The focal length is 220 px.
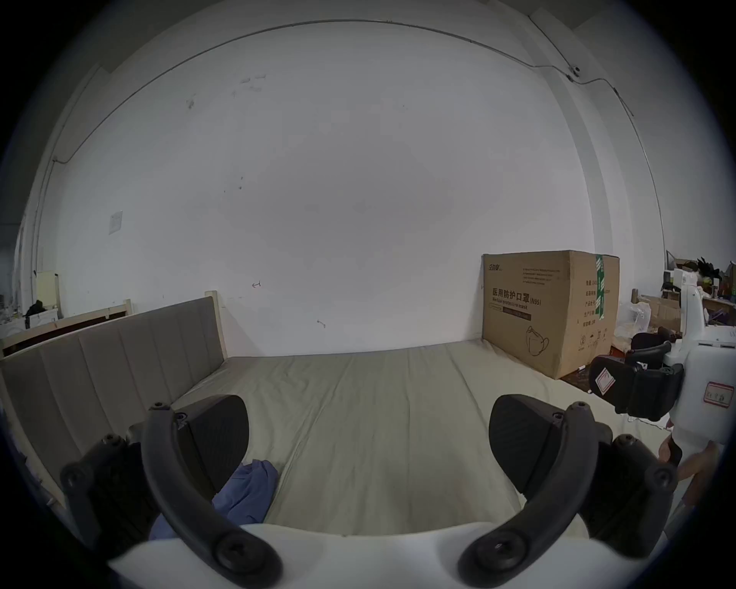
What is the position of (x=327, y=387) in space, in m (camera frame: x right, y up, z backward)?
(-0.153, -0.346, -0.762)

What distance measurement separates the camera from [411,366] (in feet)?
2.995

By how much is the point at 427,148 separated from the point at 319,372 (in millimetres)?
1291

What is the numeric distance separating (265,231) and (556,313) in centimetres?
137.0

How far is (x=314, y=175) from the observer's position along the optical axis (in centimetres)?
100.5

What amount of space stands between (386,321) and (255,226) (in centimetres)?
85.4

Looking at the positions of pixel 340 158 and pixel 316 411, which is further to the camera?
pixel 340 158

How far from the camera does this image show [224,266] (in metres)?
1.014

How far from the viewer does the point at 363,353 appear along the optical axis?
1.101 m

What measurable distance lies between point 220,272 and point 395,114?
4.424 ft

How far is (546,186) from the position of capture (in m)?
1.108

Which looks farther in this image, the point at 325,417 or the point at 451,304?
the point at 451,304

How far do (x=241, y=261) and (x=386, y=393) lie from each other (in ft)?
3.128

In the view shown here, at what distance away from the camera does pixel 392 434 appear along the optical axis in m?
0.499

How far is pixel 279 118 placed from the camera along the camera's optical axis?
3.046ft

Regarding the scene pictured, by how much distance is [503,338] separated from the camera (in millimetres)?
986

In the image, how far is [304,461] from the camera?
1.319 ft

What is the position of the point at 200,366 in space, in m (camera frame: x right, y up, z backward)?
(-0.771, -0.324, -0.778)

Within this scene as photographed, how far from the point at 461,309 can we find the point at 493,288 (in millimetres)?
222

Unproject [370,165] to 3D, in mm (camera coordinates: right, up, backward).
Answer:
(11, 686, -1022)

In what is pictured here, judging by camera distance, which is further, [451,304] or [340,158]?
[451,304]
